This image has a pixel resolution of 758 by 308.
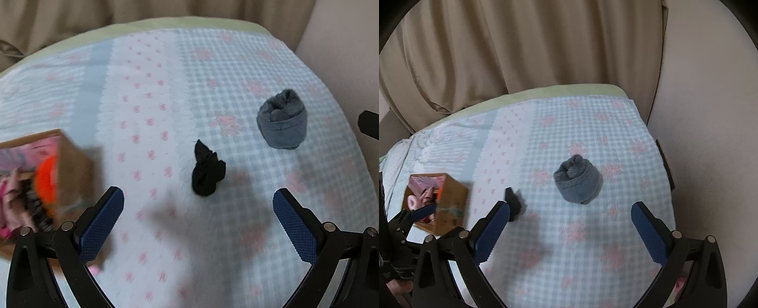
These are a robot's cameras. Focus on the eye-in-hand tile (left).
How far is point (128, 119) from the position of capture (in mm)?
279

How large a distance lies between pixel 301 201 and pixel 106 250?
0.286 meters

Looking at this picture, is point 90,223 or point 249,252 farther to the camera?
point 249,252

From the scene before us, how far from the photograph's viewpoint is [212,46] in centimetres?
38.1

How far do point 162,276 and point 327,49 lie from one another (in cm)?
73.7

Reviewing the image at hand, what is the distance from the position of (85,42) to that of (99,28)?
0.157 meters

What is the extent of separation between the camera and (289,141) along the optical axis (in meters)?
0.238

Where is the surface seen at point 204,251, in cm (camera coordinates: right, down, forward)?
(1.7, 12.4, 20.3)

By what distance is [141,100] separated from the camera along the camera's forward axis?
29.8 cm

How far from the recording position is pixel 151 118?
28.3 cm

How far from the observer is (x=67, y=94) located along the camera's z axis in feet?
0.993

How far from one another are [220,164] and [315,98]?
0.295 m

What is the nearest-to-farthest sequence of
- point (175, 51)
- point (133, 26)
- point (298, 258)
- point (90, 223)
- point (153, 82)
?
point (90, 223) → point (298, 258) → point (153, 82) → point (175, 51) → point (133, 26)

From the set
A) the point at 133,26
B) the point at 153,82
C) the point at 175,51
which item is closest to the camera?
the point at 153,82

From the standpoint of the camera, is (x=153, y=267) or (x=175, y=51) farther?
(x=175, y=51)

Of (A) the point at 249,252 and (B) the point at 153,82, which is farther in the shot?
(B) the point at 153,82

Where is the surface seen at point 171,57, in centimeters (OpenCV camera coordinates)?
(-4.3, -21.2, 35.3)

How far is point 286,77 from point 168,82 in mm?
271

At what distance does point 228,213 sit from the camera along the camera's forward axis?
224 mm

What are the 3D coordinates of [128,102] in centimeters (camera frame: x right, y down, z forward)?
(-10.9, -9.0, 29.5)

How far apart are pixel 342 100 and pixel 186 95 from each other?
0.499 meters

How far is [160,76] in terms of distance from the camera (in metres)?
0.325

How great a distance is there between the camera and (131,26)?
16.97 inches
